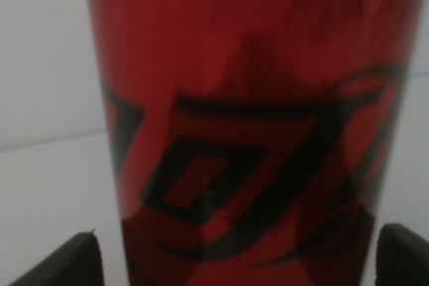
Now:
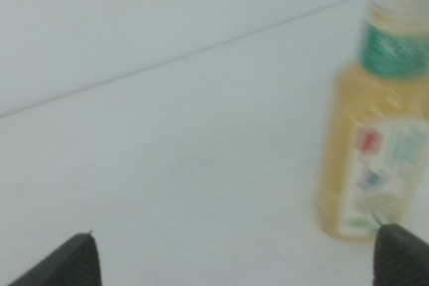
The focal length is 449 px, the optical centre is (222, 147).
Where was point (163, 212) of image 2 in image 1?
out of view
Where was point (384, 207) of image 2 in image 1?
out of view
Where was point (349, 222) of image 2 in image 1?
out of view
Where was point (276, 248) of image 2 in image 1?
out of view
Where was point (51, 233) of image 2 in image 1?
out of view
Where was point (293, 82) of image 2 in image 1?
out of view
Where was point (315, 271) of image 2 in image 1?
out of view
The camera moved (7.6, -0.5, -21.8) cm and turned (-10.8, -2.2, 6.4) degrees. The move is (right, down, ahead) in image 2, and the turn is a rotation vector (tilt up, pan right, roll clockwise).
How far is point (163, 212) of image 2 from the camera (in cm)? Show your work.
In image 1: out of view, so can't triangulate
Depth by eye ~ 39.0 cm
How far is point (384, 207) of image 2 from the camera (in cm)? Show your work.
In image 1: out of view, so can't triangulate
Depth by eye ~ 30.9 cm
